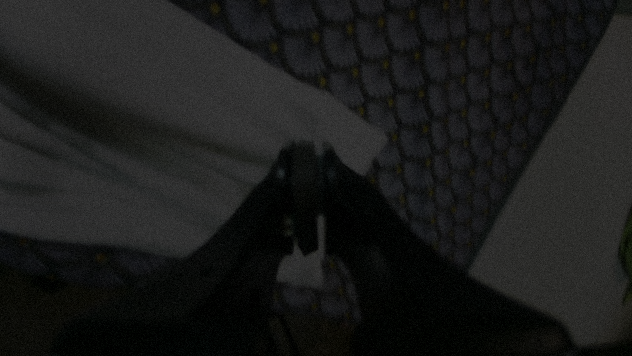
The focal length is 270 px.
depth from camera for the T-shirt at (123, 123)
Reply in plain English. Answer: About 14 cm from the camera.
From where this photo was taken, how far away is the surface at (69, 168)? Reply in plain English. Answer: Around 14 cm.
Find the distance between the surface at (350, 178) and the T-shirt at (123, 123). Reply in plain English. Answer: About 13 cm, straight-line.
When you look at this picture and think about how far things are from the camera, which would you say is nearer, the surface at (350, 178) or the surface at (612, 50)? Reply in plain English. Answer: Looks like the surface at (350, 178).
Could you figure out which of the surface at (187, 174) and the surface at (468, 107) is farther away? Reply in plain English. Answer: I'd go with the surface at (468, 107).
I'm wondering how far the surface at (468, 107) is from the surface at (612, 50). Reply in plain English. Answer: About 24 cm, straight-line.
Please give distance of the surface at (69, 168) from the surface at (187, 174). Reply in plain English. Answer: Looks like 6 cm.
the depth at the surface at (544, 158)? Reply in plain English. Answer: I'd estimate 31 cm.
